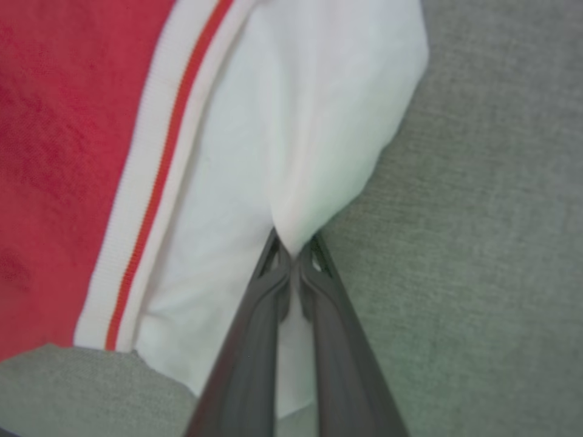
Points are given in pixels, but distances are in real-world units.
distance from point 471,75 to point 464,40 is roughly 1 cm
The segment joining point 552,99 and point 568,65 has a length of 1 cm.
Point 451,93 lies at a distance from point 446,16 of about 2 cm.
Looking through the camera, point 471,75 is about 9 cm away.
